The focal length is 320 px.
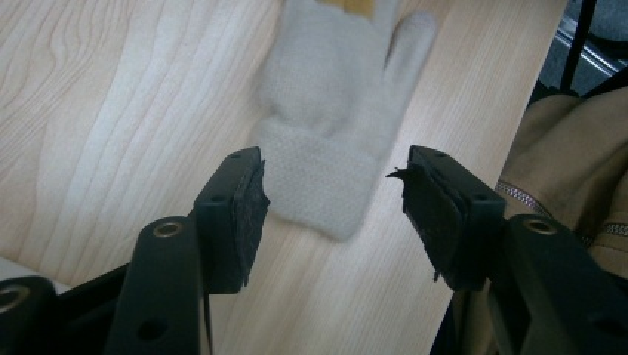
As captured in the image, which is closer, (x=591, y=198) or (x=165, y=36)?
(x=165, y=36)

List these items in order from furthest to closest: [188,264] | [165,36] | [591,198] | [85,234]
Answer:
[591,198] → [165,36] → [85,234] → [188,264]

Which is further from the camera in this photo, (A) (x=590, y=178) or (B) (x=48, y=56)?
(A) (x=590, y=178)

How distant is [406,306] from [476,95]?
0.150 m

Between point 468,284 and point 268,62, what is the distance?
155 mm

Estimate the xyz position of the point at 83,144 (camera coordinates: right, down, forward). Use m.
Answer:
(-0.129, -0.019, 0.179)

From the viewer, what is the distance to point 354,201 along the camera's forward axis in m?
0.188

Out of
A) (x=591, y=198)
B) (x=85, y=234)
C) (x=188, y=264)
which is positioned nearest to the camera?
(x=188, y=264)

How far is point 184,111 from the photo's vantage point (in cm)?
19.0

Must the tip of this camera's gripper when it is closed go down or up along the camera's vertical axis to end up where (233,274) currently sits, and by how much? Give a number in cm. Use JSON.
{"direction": "down", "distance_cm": 2.3}

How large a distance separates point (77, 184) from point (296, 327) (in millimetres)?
146

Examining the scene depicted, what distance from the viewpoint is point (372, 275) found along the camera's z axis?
0.196 metres

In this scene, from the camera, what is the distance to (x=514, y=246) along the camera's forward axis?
67 mm

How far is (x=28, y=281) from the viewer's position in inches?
2.34

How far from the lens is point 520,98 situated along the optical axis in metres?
0.228

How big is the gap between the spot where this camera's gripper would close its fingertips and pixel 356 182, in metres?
0.078

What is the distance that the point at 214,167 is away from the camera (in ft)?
0.618

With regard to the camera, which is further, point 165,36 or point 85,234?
point 165,36

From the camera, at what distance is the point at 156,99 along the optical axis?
0.619ft

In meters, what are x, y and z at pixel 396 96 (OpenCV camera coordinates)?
(0.053, -0.052, 0.207)

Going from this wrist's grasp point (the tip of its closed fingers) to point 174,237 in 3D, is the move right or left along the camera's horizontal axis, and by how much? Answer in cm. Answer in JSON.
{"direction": "left", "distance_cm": 4.1}

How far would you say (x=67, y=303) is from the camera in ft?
0.206

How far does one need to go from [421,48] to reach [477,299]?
182mm

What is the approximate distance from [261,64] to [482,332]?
0.238 m

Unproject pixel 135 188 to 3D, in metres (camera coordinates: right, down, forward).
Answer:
(-0.101, 0.006, 0.180)

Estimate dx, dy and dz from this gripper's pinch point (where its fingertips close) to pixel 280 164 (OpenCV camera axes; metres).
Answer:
(-0.028, -0.009, 0.067)

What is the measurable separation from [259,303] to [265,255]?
1.08 inches
